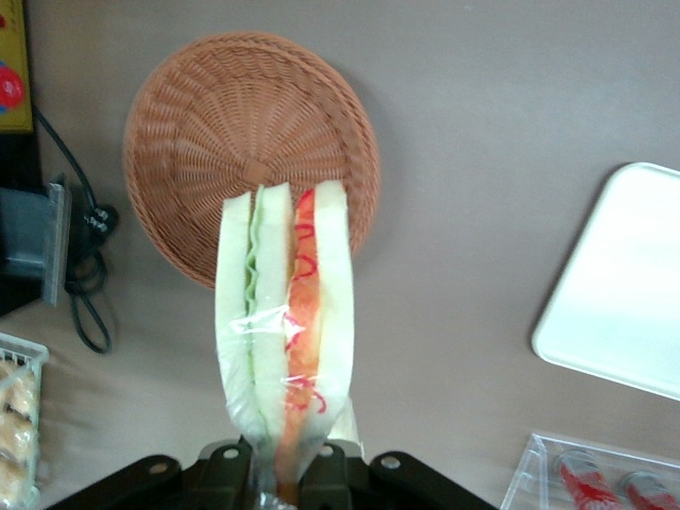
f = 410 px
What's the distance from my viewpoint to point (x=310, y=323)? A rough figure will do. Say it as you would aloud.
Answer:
Five inches
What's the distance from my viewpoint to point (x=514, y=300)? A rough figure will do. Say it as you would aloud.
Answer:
Twenty-one inches
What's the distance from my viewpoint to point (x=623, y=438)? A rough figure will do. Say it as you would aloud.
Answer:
Twenty-two inches
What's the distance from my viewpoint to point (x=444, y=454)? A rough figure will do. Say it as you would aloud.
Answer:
Twenty-four inches
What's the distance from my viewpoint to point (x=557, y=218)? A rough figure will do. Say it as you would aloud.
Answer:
Nineteen inches
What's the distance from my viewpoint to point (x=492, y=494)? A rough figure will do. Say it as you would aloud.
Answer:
Twenty-four inches
